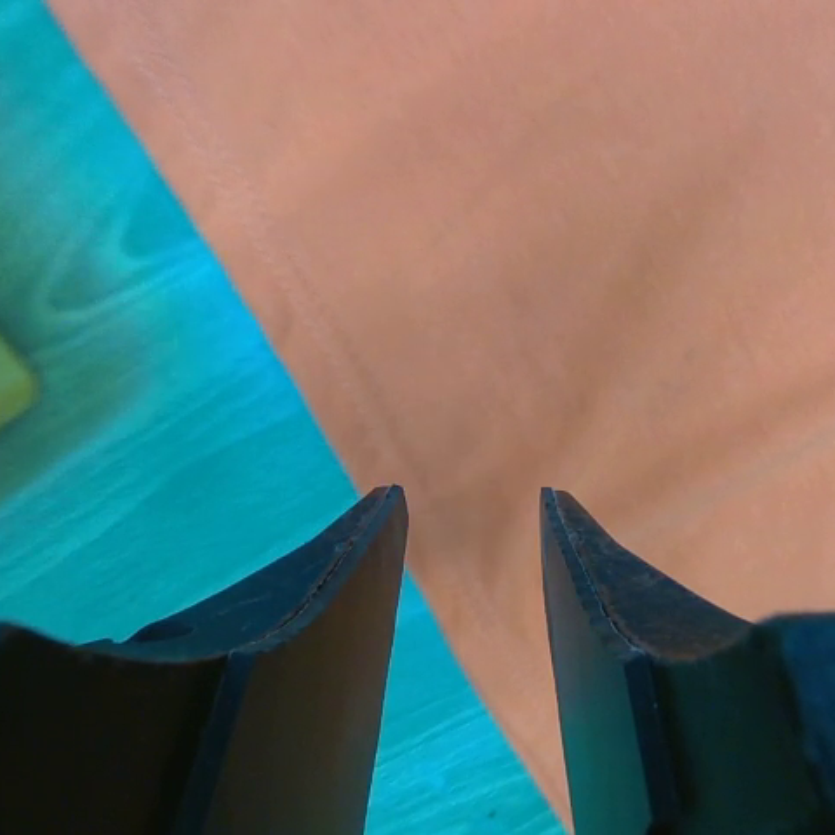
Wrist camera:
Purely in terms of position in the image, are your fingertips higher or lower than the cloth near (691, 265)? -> lower
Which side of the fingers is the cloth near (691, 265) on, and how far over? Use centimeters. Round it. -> 6 centimeters right
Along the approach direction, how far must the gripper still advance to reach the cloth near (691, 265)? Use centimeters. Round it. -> 6 centimeters
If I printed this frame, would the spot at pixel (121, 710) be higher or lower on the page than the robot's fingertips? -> lower
